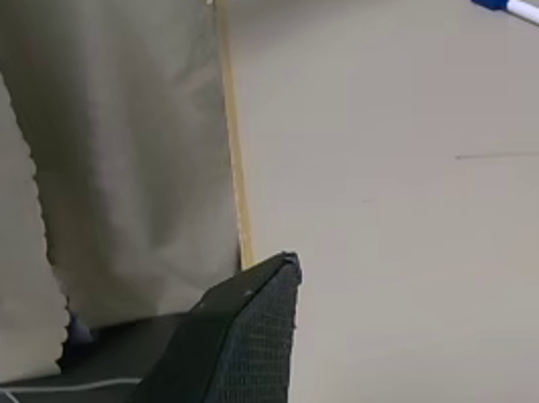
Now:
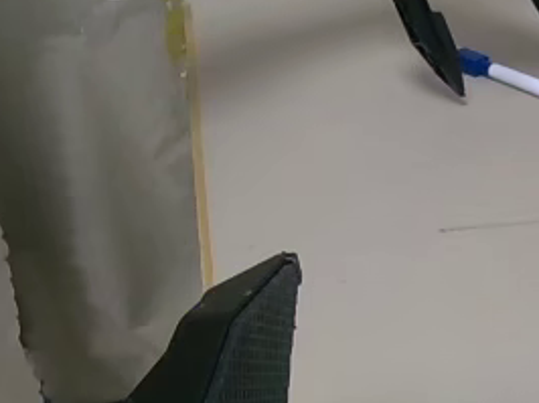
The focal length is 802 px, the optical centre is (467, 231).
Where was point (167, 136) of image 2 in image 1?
[188, 61]
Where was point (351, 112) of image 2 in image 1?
[374, 42]
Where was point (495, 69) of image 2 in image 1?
[513, 4]
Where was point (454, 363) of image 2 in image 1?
[467, 277]
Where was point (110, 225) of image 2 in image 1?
[133, 148]
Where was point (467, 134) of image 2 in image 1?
[484, 67]
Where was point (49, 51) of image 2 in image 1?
out of view
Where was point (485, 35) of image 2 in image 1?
out of view
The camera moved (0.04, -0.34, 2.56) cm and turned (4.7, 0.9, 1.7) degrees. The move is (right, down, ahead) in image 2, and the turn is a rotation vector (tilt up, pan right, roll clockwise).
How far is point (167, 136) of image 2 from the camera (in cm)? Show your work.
In image 1: (188, 61)
Lens distortion: small
With the camera's turn undone = (188, 61) rotated by (-4.7, -0.9, -1.7) degrees = (174, 136)
Shift in x = 174 - 167 = 7 px, too small to triangulate
Depth by eye ≈ 109.4 cm
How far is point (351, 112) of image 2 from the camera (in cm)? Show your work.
In image 1: (374, 42)
Lens distortion: small
With the camera's turn undone = (374, 42) rotated by (-4.7, -0.9, -1.7) degrees = (358, 113)
Shift in x = 358 - 351 = 7 px, too small to triangulate
Depth by eye ≈ 47.1 cm
